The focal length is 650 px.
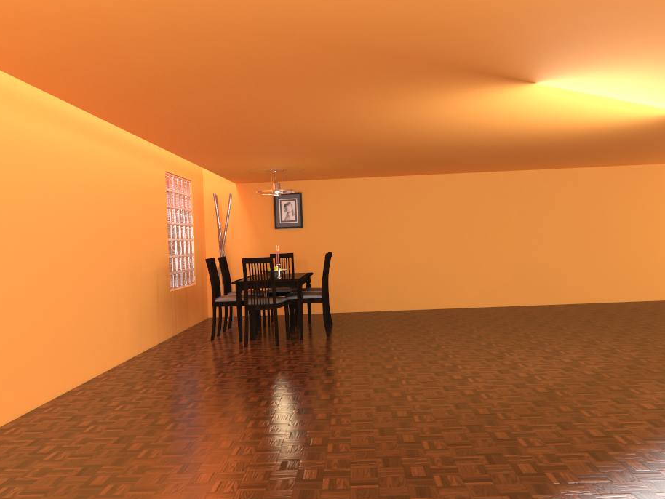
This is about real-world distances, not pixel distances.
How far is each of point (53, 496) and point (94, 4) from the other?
70.0 inches

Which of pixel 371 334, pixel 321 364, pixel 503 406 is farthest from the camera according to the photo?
pixel 371 334

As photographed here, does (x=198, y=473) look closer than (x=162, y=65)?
Yes

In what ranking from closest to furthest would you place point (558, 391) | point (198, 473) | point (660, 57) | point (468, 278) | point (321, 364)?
point (198, 473), point (660, 57), point (558, 391), point (321, 364), point (468, 278)

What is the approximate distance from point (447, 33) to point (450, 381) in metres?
2.30

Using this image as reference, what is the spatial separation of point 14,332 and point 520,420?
2762mm

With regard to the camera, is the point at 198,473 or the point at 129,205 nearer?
the point at 198,473

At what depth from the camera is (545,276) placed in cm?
819

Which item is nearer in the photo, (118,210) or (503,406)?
(503,406)

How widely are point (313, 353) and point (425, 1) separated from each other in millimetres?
3604

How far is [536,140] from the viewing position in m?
5.61

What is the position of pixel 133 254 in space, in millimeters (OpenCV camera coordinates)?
(-1730, 47, 5598)

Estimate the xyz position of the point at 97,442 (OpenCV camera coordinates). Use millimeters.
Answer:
(-1119, 921, 3084)

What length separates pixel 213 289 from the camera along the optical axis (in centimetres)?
629

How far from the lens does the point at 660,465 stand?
2491 millimetres

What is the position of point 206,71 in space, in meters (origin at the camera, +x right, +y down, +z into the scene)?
(-0.58, -0.82, 2.94)

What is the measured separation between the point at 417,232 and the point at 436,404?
191 inches

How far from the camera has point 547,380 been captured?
3991 mm

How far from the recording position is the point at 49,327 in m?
4.02

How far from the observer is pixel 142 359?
17.6 feet

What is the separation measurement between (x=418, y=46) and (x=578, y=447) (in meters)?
1.82

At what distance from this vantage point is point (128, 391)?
4.17m

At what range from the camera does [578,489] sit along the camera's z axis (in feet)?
7.54
